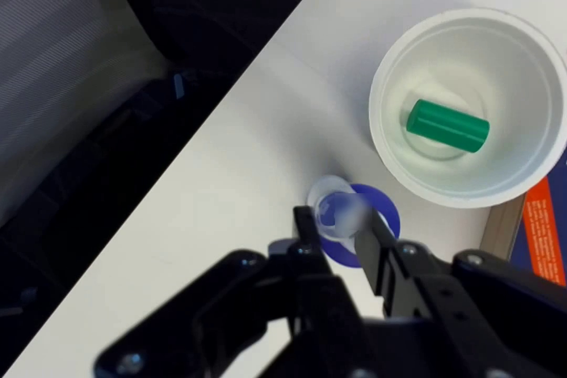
Taking its longest dimension, the green cylinder measures about 3 inches.
In camera coordinates, the white bowl has a depth of 13 inches.
The green cylinder is at a depth of 13 inches.
